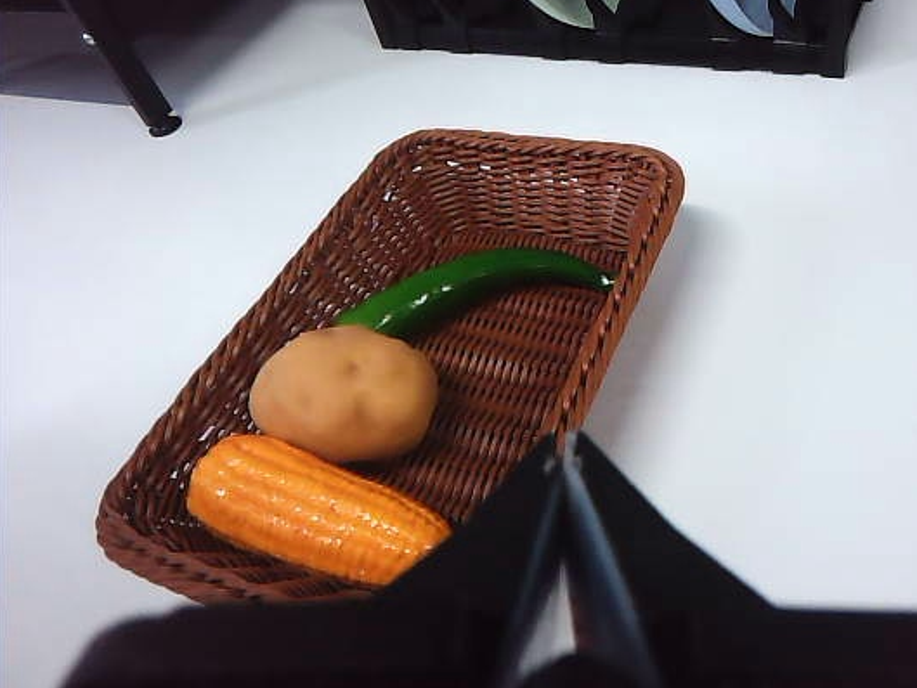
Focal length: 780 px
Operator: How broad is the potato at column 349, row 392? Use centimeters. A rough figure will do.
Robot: Something like 8 centimeters.
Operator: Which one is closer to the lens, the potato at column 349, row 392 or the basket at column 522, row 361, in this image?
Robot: The potato is closer to the camera.
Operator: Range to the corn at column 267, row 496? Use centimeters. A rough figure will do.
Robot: 33 centimeters.
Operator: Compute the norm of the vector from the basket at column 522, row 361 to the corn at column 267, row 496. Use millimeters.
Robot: Best guess: 143 millimeters.
